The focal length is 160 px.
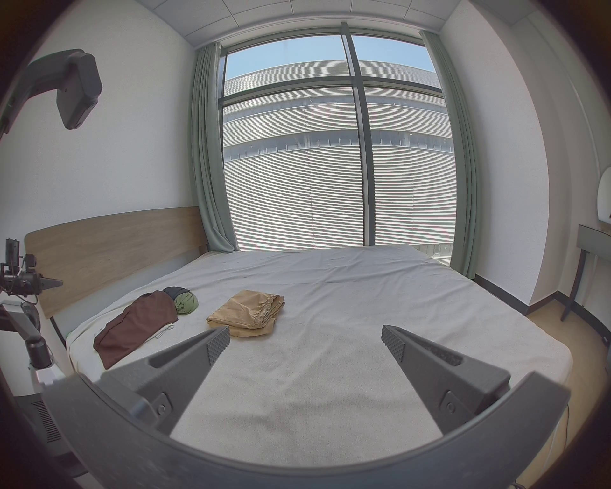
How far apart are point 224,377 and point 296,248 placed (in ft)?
4.032

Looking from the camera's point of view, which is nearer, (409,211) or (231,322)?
(231,322)

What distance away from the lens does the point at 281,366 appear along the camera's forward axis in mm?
357

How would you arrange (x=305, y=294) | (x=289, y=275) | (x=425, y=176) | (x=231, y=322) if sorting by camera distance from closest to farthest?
(x=231, y=322) → (x=305, y=294) → (x=289, y=275) → (x=425, y=176)

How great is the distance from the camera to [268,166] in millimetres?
1449

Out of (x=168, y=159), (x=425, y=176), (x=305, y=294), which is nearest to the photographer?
(x=305, y=294)

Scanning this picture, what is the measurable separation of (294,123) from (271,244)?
3.950 feet

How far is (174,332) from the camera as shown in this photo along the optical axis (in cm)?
46.0

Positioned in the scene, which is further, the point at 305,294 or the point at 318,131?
the point at 318,131

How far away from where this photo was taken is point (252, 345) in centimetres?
43.0

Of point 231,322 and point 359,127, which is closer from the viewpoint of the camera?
point 231,322

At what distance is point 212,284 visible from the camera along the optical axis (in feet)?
2.756

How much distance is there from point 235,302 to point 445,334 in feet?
2.390

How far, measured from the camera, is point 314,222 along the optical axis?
154.0 cm

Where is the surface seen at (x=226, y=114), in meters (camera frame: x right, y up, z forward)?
(-0.841, 1.401, 1.388)

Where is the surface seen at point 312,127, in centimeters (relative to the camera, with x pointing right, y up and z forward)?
(7.9, 110.8, 136.2)

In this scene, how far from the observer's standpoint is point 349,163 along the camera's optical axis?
1.412 meters

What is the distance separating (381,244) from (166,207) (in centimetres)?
191.8

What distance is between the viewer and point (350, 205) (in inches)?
58.89

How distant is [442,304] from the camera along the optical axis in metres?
0.497

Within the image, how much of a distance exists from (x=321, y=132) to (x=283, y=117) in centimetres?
40.9

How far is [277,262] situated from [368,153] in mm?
1169

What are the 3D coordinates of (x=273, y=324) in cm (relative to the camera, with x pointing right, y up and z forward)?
(-10.1, -25.5, 50.0)
